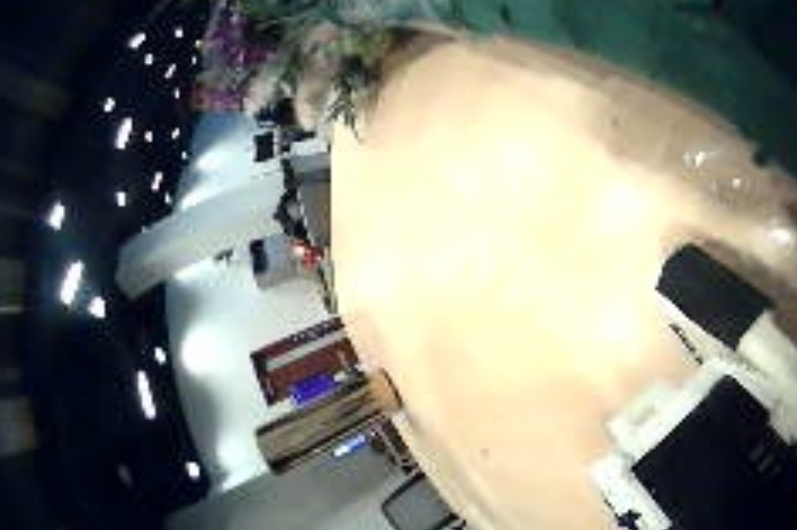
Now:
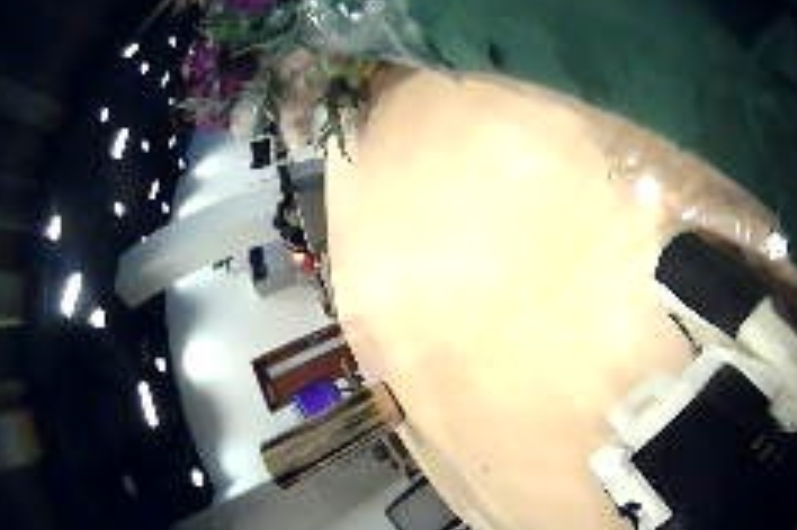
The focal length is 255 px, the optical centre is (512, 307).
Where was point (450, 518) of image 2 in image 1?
[446, 514]
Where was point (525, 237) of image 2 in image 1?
[527, 200]
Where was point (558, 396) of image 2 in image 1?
[558, 365]
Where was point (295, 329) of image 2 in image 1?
[295, 322]
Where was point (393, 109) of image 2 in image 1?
[403, 88]
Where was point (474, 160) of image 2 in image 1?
[480, 130]
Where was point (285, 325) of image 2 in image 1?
[285, 319]
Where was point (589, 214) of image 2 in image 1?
[589, 171]
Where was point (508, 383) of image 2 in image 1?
[507, 356]
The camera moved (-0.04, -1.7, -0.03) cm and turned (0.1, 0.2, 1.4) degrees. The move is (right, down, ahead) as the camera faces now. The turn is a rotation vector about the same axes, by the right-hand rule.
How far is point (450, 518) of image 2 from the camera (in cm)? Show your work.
In image 1: (446, 514)
Lens distortion: too large to triangulate
Depth ~ 158.1 cm
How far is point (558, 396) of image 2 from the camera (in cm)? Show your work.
In image 1: (558, 365)
Lens distortion: small
With the camera's turn undone = (558, 365) rotated by (-0.1, -0.2, -1.4) degrees = (559, 364)
Parallax in y = 364 - 396 = -32 px
Pixels from centre = 364 - 307 = 57 px
Depth = (focal length * move down - pixels from centre * move ahead) / parallax = (255 * (-1.7) - 57 * (-0.03)) / (-32) = (-433.5 - (-1.71)) / (-32) = -431.79 / (-32) = 13.5 cm
